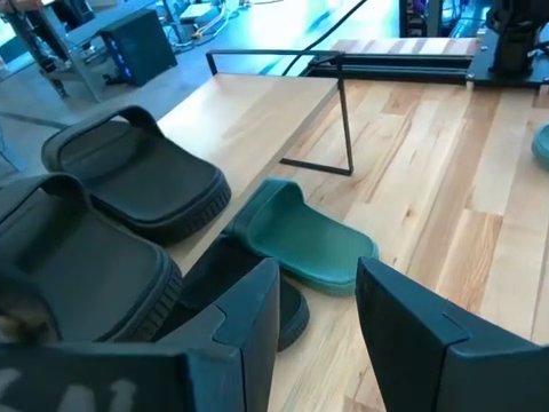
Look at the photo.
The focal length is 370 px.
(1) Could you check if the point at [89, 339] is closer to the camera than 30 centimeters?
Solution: Yes
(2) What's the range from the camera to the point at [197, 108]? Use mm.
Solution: 476 millimeters
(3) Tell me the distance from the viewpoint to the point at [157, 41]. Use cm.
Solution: 332.6 centimeters
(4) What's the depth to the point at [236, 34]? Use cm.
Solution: 360.2 centimeters
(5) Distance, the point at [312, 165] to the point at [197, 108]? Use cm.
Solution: 19.7 centimeters
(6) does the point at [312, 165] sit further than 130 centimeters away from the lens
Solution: No
